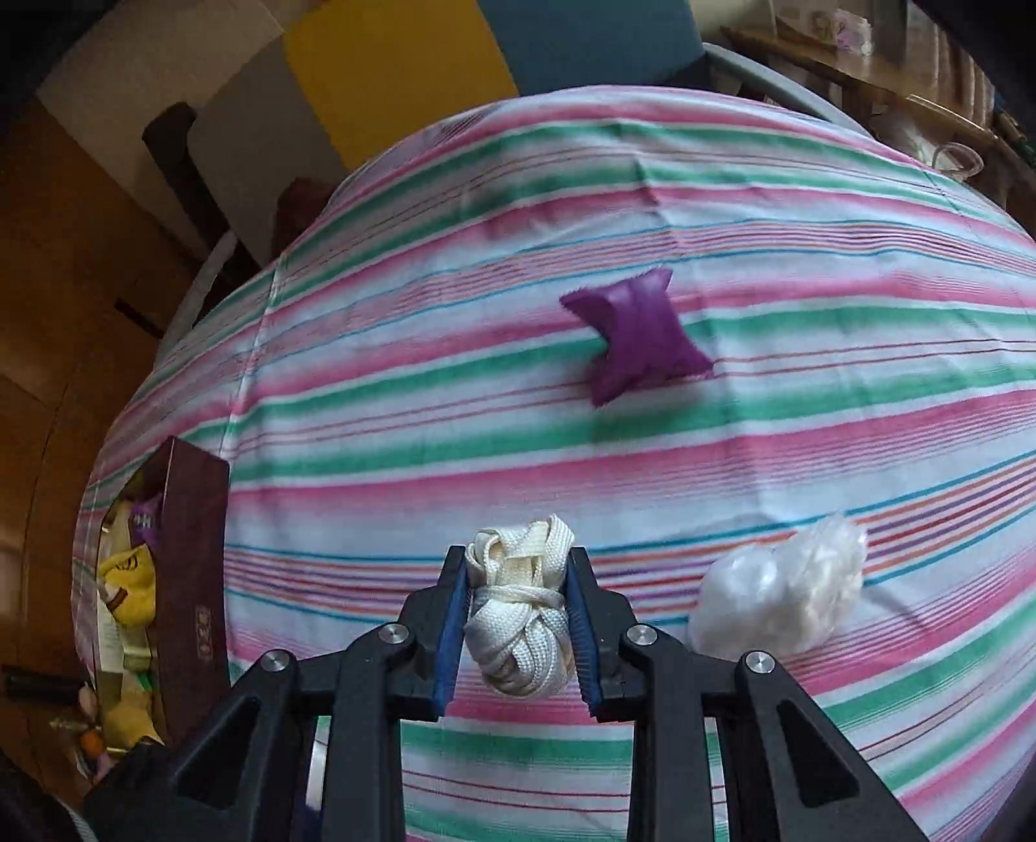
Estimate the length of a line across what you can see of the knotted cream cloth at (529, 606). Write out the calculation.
Physical size ≈ 2.5 cm
Edges: (471, 606), (564, 606)
Size in pixels = 564 − 471 = 93 px
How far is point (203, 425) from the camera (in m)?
0.290
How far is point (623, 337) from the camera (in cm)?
14.8
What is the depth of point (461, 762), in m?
0.127
